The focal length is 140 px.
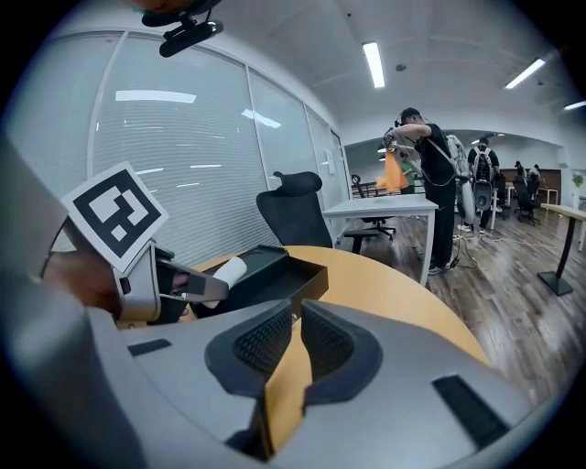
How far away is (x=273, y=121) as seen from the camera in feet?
3.710

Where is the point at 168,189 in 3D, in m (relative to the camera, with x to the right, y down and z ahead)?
(-0.623, -0.218, 0.530)

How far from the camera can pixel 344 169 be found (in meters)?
3.355

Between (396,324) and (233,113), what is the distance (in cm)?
129.7

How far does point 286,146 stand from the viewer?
1.299m

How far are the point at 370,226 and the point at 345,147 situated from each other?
2.525 meters

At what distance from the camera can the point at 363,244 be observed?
2.206 meters

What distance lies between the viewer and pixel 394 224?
2675 millimetres

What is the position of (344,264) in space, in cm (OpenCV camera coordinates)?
(14.0, 8.6, 36.5)

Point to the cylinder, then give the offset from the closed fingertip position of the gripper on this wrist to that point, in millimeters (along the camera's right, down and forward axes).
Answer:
(229, 270), offset (-90, 3, 87)

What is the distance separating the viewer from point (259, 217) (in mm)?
1033

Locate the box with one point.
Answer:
(286, 274)

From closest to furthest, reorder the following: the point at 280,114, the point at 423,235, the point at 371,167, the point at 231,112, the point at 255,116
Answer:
the point at 231,112 → the point at 255,116 → the point at 280,114 → the point at 423,235 → the point at 371,167

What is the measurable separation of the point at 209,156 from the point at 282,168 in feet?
2.293

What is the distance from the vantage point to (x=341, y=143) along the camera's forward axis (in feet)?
10.840

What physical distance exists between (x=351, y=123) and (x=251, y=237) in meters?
4.036

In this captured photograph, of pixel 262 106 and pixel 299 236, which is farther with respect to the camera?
pixel 262 106

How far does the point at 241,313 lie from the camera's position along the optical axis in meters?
0.077

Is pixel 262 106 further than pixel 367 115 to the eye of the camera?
No
